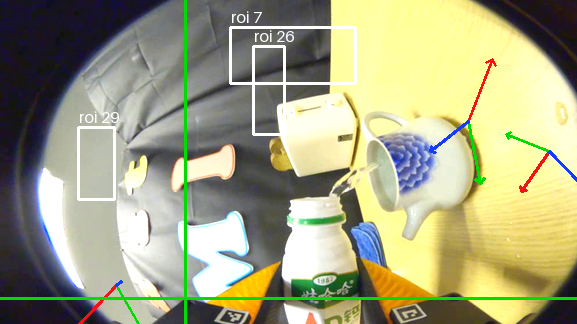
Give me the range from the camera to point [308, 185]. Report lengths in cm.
The z-distance from the camera to point [308, 185] is 54.7 centimetres.
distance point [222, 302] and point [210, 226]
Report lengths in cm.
Measured in 3D, the distance from point [222, 302] to point [210, 226] is 56.8 centimetres.
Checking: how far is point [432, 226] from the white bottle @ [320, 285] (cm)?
The distance separating point [432, 226] and the white bottle @ [320, 285] is roughly 15.4 centimetres.
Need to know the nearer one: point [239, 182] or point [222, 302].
Of point [239, 182] and point [222, 302], the lower depth value goes to point [222, 302].
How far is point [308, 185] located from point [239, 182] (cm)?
A straight line from point [308, 185] to point [239, 182] would be 22.7 centimetres long.
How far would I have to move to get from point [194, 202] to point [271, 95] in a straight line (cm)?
Point [194, 202] and point [271, 95] are 49.7 centimetres apart.
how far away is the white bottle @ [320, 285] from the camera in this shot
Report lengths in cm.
From the viewpoint of this photo, the white bottle @ [320, 285] is 8.4 centimetres away.
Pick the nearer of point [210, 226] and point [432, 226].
Between point [432, 226] and point [210, 226], the nearer to the camera turns out to be point [432, 226].
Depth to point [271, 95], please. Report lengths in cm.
Relative to the camera, point [271, 95] sits at a depth of 56.1 centimetres.
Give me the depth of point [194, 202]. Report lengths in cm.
Relative to the camera, point [194, 202] sits at a depth of 61.2 centimetres.
